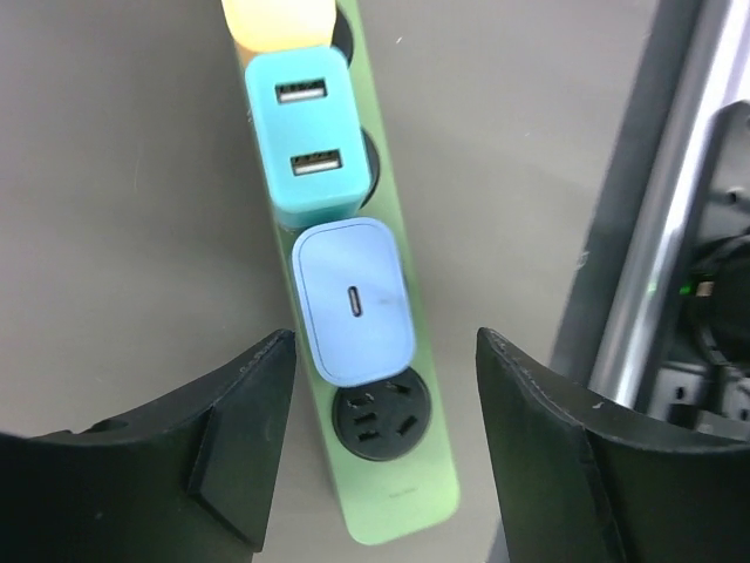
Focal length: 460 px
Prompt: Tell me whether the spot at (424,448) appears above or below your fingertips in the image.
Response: Below

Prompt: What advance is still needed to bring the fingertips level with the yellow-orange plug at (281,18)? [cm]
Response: 4.1 cm

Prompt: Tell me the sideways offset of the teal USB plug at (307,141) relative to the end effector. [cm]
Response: 1.9 cm left

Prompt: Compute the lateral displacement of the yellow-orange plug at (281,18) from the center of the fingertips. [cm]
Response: 2.6 cm left

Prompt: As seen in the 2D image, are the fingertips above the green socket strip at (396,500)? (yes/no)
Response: Yes

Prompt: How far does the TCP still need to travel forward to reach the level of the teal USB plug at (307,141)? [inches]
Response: 0.7 in

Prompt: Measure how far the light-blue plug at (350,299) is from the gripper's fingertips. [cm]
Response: 3.5 cm

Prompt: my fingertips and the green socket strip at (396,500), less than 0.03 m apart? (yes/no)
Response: No

